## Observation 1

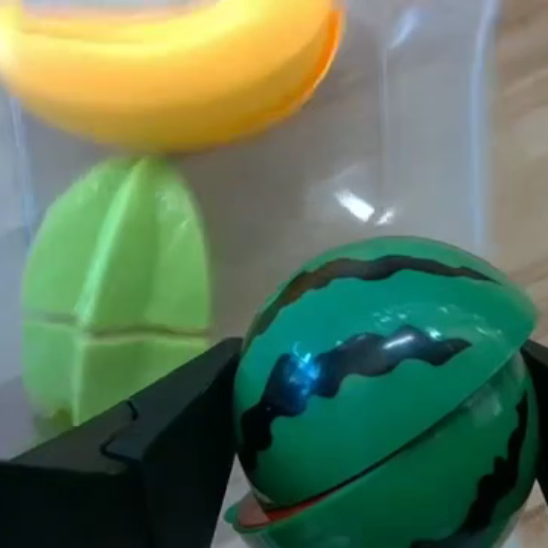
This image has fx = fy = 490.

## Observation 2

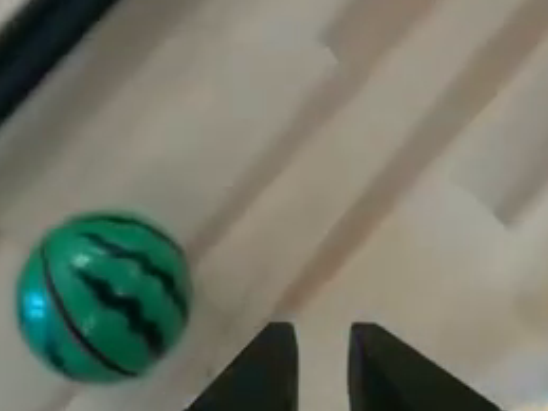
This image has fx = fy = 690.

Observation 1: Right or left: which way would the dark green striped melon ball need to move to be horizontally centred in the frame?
Left
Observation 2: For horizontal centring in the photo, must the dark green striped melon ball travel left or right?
Right
